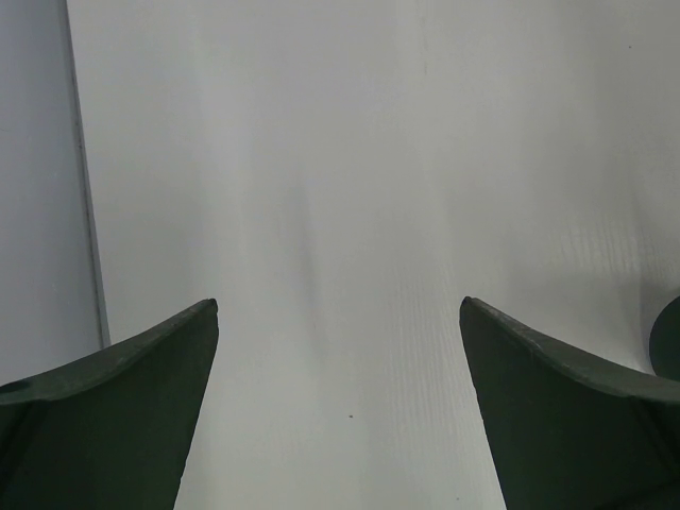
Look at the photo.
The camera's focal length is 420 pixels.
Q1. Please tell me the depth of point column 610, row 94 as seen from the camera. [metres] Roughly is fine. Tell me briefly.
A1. The camera sees point column 610, row 94 at a depth of 0.30 metres.

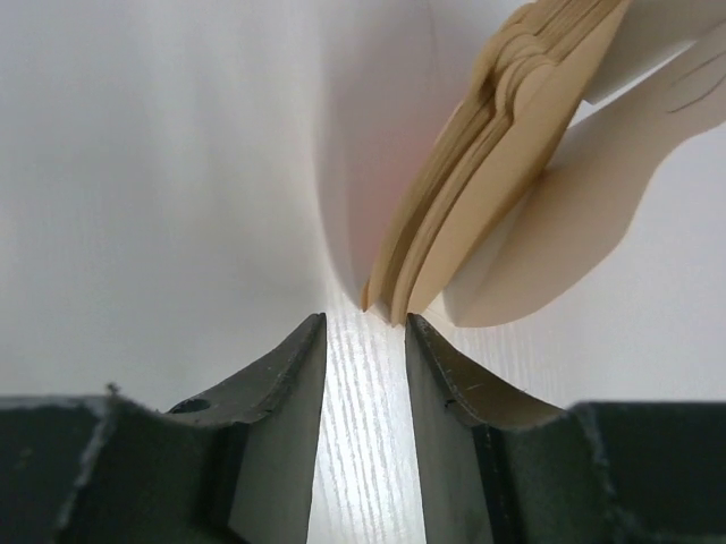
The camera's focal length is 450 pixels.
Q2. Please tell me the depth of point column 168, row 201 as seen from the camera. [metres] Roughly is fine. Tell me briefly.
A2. The camera sees point column 168, row 201 at a depth of 0.19 metres.

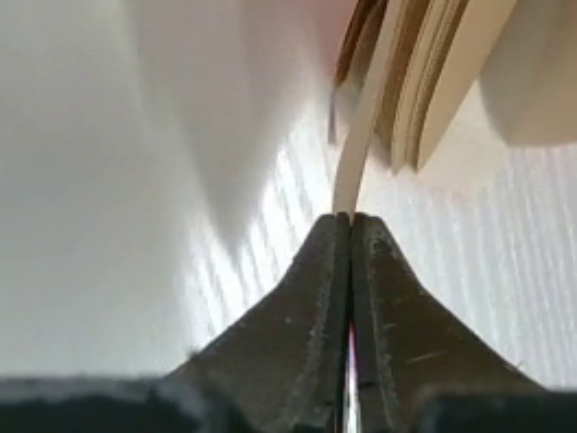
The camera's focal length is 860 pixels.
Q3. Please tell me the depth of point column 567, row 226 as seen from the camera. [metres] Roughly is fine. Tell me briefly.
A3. The camera sees point column 567, row 226 at a depth of 0.23 metres.

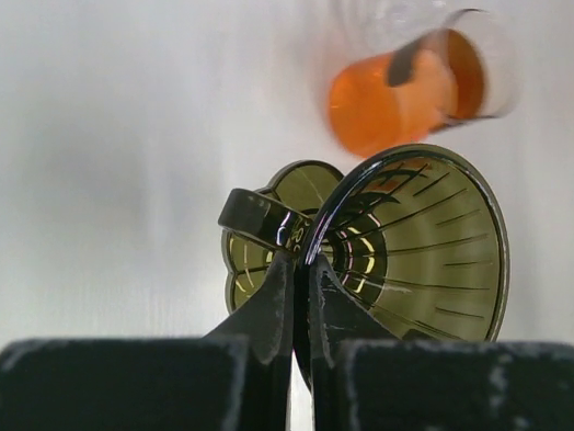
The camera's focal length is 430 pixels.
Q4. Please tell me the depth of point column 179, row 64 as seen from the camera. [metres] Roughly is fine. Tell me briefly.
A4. The camera sees point column 179, row 64 at a depth of 0.31 metres.

